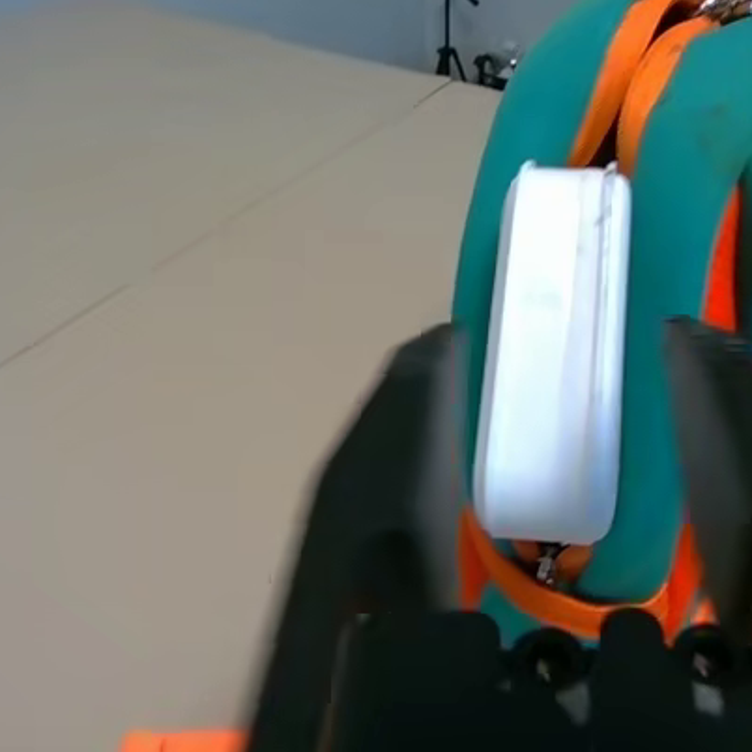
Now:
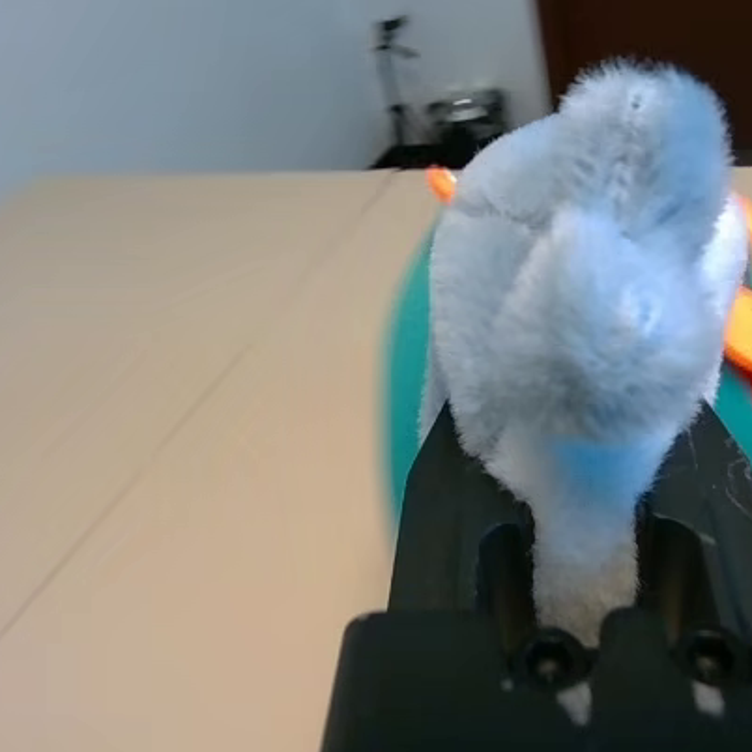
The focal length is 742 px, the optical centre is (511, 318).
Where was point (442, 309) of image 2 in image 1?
moved
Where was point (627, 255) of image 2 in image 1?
out of view
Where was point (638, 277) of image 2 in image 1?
out of view
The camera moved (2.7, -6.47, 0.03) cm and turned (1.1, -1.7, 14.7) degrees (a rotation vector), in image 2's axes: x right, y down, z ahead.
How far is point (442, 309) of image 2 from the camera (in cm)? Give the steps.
In image 1: it moved, so can't triangulate
Depth: about 9.6 cm
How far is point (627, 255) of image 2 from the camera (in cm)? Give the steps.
In image 1: out of view, so can't triangulate
Depth: about 7.8 cm
